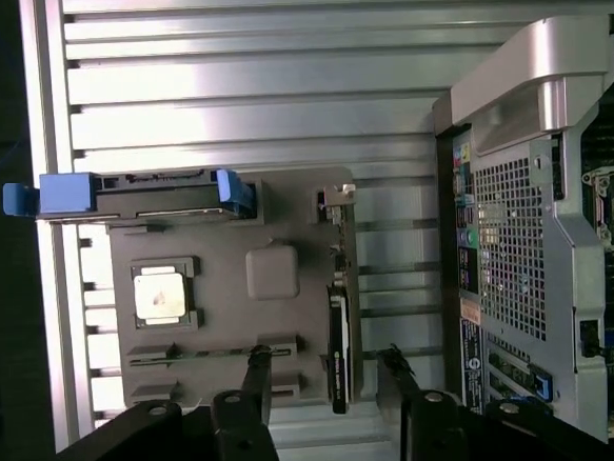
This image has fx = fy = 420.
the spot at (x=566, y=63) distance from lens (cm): 21.2
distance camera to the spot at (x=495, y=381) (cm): 34.5
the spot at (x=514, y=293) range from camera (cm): 27.4
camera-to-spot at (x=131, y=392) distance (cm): 36.8
